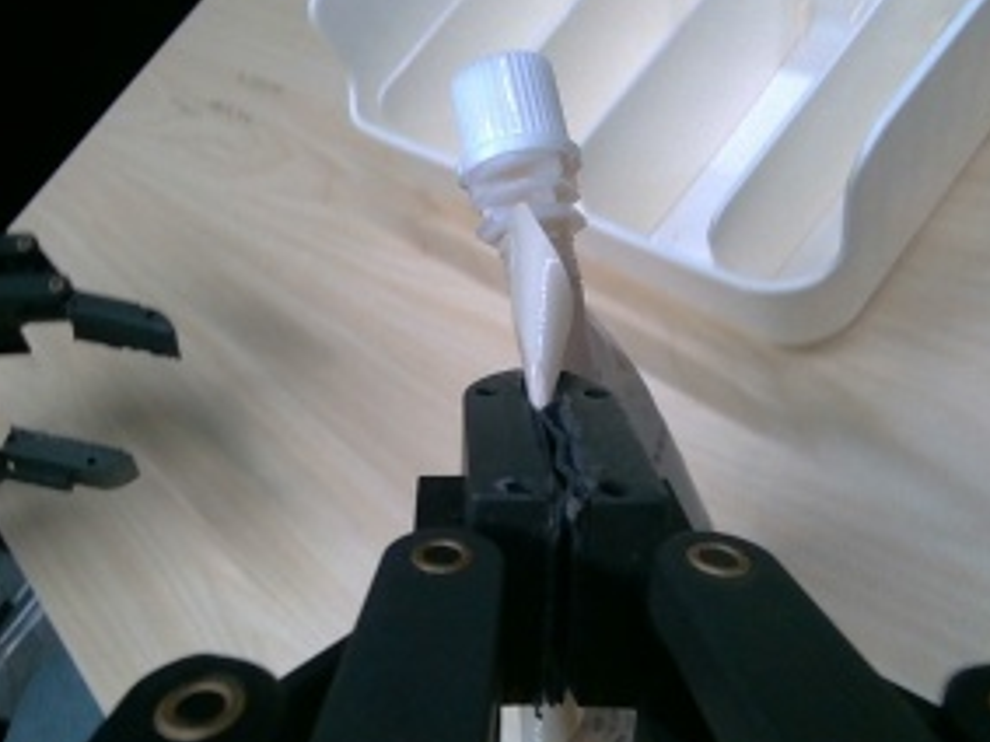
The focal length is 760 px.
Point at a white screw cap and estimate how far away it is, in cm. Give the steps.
Position in the image: (505, 103)
Edge pixels: (456, 118), (559, 98)
Apparent size = sqrt((559 - 456)**2 + (118 - 98)**2) = 105 px
Real size ~ 1.4 cm
Depth = focal length * real size / apparent size = 760 * 1.4 / 105 = 10.1 cm
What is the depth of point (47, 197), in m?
0.53
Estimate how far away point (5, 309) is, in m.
0.28
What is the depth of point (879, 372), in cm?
23.3
